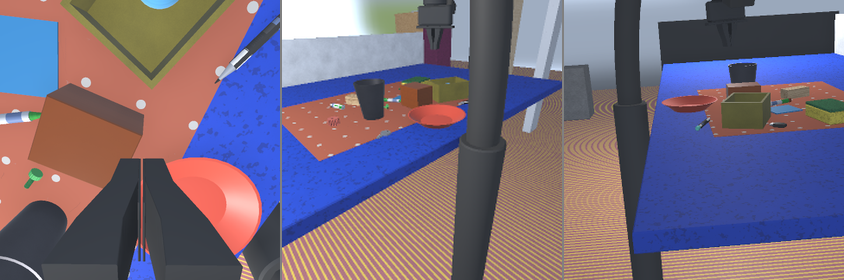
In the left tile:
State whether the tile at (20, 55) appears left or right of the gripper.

left

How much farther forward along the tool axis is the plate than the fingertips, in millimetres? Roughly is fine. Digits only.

152

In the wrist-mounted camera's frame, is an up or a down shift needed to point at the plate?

down

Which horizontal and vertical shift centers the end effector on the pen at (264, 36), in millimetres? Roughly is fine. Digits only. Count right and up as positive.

+107, +53

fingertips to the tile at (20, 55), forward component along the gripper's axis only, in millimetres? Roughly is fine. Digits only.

165

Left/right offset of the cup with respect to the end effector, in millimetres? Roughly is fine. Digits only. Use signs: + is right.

-109

